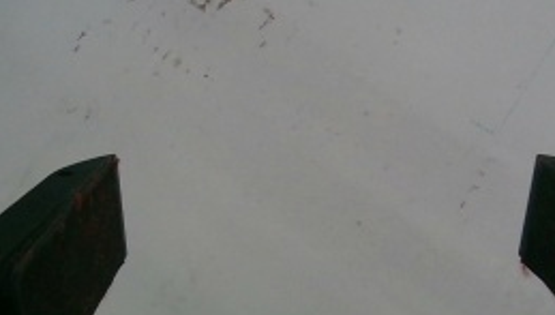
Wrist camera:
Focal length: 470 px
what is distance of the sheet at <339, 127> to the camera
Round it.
12 inches

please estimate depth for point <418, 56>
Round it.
12 inches

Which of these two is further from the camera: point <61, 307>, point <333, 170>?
point <333, 170>

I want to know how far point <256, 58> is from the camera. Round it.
13 inches

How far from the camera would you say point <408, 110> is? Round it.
12 inches

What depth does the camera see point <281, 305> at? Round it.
11 inches

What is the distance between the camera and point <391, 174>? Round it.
11 inches

